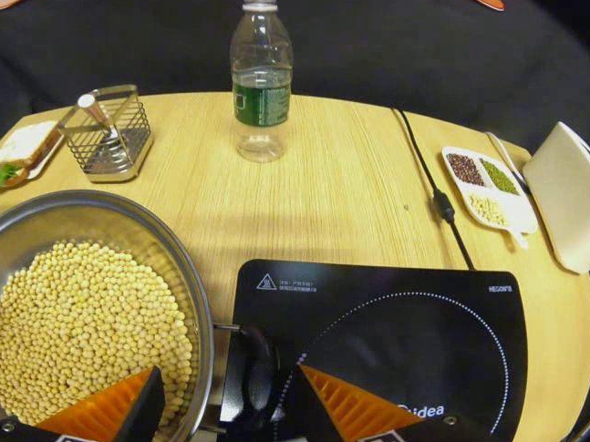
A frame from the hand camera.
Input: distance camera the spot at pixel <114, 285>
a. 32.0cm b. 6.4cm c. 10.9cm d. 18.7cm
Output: d
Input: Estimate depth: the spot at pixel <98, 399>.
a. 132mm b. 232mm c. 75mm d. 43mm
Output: c
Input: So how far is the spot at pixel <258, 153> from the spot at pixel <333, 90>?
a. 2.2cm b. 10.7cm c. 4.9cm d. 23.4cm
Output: d
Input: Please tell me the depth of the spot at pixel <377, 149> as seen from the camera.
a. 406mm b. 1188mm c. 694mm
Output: a
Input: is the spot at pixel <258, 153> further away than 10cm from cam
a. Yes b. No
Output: a
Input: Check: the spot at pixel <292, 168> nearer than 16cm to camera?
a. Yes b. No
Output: b
